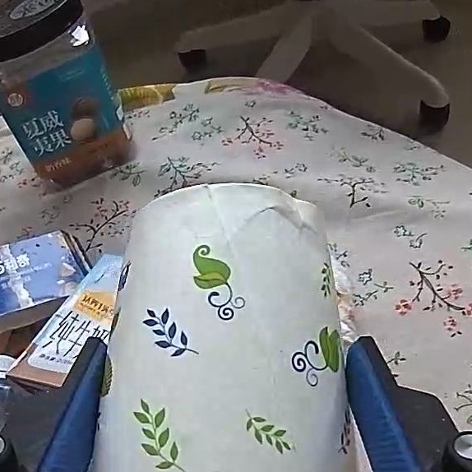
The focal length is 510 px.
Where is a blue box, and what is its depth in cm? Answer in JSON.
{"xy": [11, 285], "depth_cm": 31.5}
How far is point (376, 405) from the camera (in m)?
0.09
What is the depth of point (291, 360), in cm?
9.8
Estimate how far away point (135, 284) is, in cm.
11.2
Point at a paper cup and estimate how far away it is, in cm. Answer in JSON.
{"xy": [225, 441], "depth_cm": 8.7}
